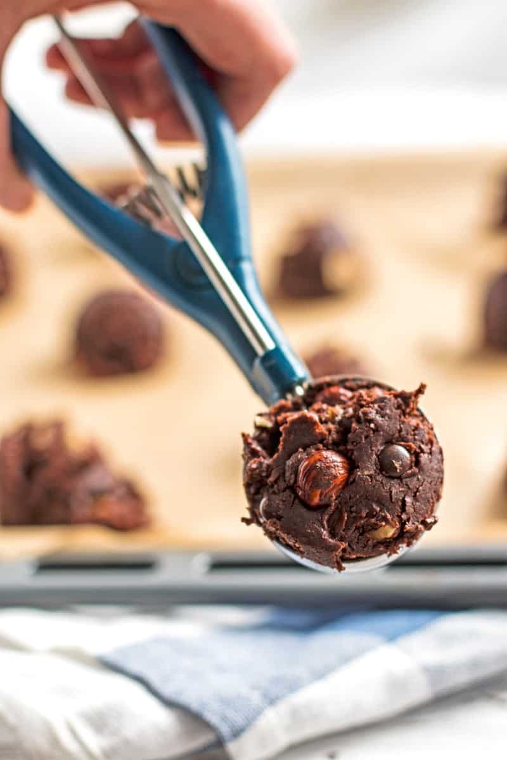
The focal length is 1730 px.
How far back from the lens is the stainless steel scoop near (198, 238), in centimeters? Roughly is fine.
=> 45 cm
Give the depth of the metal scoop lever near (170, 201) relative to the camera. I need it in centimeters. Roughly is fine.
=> 46 cm
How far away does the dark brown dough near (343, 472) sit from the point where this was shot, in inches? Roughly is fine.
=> 16 in
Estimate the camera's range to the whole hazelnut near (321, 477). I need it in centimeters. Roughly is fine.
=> 41 cm
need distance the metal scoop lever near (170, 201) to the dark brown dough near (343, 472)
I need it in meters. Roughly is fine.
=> 0.09 m
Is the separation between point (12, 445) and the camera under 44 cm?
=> no
